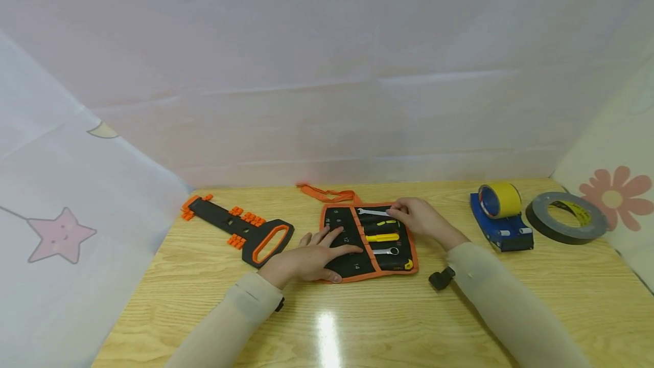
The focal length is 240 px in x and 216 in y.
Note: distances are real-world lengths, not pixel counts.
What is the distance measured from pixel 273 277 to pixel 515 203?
0.495 m

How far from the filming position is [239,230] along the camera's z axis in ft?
1.894

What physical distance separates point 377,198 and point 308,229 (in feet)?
0.619

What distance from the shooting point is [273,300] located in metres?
0.375

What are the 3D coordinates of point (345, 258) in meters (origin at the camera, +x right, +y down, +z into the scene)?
(0.023, 0.177, 0.520)

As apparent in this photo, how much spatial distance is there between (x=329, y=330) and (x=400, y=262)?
188mm

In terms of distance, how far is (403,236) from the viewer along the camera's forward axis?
53.9 cm

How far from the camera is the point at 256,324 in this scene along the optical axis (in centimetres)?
36.3

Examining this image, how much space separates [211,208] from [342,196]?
0.343 meters

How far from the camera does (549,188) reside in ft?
1.966

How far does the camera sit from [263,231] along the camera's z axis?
1.864 ft

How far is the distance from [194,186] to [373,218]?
48.6cm

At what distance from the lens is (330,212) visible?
589 millimetres

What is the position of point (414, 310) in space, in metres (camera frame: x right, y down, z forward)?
(0.144, 0.254, 0.439)

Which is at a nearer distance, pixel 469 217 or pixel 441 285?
pixel 441 285

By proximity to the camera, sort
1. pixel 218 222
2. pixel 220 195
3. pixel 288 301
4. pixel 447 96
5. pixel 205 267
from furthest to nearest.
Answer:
pixel 220 195 > pixel 218 222 > pixel 205 267 > pixel 288 301 > pixel 447 96

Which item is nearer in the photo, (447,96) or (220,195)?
(447,96)

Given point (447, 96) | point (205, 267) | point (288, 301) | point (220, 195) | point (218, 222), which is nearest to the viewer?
point (447, 96)

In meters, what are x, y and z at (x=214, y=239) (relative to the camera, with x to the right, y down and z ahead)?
(-0.285, 0.146, 0.574)

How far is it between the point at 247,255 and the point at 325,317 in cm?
21.7

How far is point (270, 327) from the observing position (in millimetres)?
438

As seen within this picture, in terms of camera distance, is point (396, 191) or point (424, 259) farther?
point (396, 191)

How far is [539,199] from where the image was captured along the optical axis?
0.555 m
